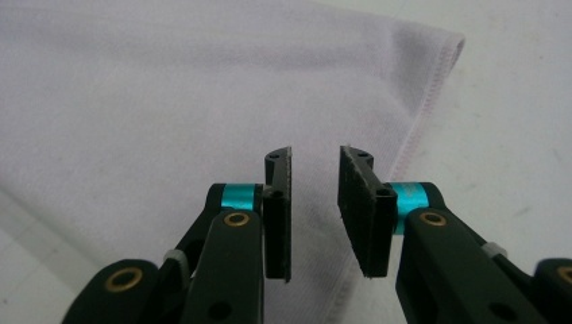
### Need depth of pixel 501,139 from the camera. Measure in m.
Roughly 0.155 m.

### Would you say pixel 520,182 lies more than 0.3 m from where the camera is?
Nope.

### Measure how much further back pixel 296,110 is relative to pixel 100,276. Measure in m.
Roughly 0.111 m.

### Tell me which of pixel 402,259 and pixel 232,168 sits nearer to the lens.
Pixel 402,259.

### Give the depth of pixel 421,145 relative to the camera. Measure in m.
Roughly 0.154 m.

